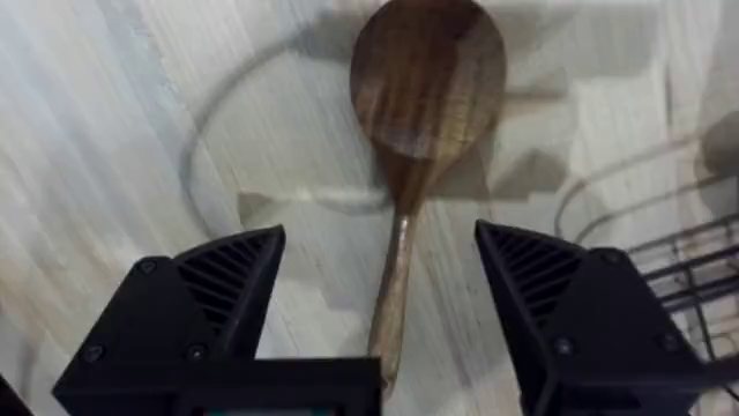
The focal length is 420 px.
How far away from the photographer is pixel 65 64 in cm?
21.3

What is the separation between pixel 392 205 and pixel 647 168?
5.09 inches

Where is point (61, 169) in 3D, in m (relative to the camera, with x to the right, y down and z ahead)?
(-0.174, -0.018, 0.235)

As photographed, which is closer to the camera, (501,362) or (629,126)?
(629,126)

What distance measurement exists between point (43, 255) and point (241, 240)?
17.0 centimetres

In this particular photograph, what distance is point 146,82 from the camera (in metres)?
0.21

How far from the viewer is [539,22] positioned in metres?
0.19

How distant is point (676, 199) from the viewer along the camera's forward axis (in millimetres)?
216

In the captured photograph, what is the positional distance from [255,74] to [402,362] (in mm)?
191

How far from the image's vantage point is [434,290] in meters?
0.25

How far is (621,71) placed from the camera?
0.20m

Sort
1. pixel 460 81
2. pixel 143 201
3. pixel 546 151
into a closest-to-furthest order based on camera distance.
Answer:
pixel 460 81 < pixel 546 151 < pixel 143 201

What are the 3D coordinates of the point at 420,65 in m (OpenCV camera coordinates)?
(0.020, -0.060, 0.185)

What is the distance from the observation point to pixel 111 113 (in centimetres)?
22.1

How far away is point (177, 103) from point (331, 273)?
124 millimetres

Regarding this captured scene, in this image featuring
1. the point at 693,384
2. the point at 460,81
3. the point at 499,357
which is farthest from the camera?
the point at 499,357

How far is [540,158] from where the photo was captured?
0.699 ft

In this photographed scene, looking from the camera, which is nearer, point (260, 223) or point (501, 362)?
point (260, 223)

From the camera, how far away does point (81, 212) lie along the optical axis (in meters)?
0.24

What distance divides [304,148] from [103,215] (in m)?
0.13

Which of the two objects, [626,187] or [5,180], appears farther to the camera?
[5,180]

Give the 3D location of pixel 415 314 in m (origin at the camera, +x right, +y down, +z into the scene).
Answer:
(0.024, 0.068, 0.254)

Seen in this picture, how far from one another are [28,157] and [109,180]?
46 mm
